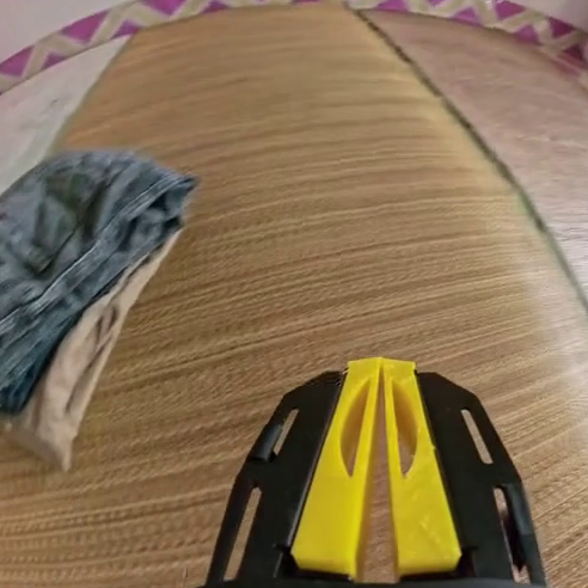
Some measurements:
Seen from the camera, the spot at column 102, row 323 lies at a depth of 46 centimeters.
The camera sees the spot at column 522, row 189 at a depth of 64 centimeters.
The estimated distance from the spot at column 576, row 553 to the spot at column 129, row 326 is 72 centimeters.
